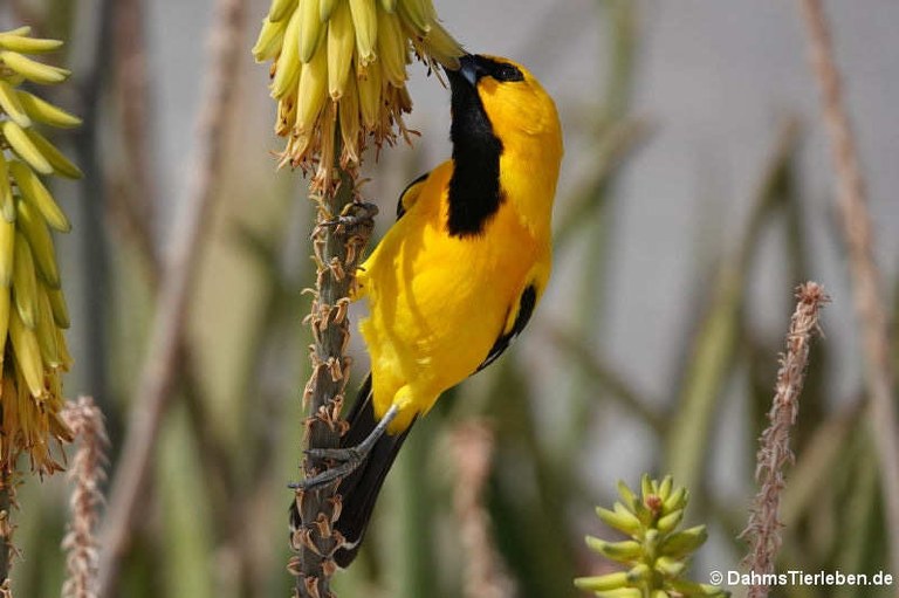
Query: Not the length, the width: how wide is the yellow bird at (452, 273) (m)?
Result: 0.055
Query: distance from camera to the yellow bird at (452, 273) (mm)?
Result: 712
